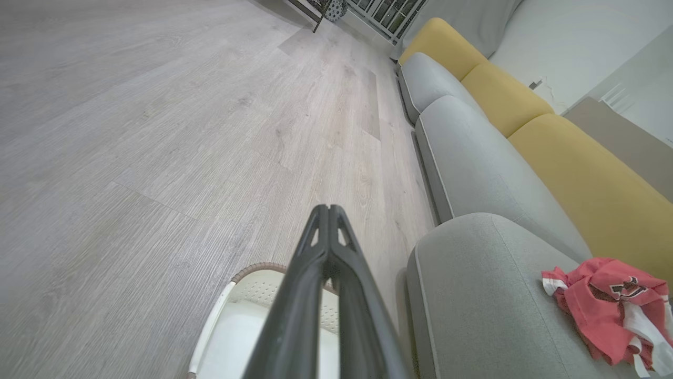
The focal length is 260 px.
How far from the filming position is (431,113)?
64.13 inches

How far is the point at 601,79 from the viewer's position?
1.708m

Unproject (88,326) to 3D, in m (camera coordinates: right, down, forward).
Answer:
(-0.363, 0.216, 0.359)

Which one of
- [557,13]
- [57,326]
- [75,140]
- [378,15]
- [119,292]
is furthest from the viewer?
[378,15]

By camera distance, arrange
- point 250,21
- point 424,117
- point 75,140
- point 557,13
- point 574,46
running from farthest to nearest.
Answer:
1. point 557,13
2. point 574,46
3. point 424,117
4. point 250,21
5. point 75,140

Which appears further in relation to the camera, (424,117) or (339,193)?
(424,117)

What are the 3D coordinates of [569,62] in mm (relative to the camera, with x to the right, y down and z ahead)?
(1916, -967, 2006)

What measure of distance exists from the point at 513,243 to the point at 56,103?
1.064 metres

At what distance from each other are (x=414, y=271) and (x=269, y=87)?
917mm

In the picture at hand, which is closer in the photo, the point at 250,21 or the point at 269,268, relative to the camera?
the point at 269,268

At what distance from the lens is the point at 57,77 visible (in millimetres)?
587

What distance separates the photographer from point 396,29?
11.362 ft

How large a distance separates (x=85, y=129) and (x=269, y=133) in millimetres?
482

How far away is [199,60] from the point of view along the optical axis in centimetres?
95.2

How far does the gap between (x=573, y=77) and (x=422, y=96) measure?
123.7 cm

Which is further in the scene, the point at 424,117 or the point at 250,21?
the point at 424,117

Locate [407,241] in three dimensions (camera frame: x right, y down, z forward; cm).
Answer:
(26.5, 22.2, 93.8)

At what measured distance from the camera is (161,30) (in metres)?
0.942

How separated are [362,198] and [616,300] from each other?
2.250 feet

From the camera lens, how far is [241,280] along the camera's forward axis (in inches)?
15.52

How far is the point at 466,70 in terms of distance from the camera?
2618 mm

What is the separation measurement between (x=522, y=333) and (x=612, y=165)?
1.283m

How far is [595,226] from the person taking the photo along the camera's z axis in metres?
1.073
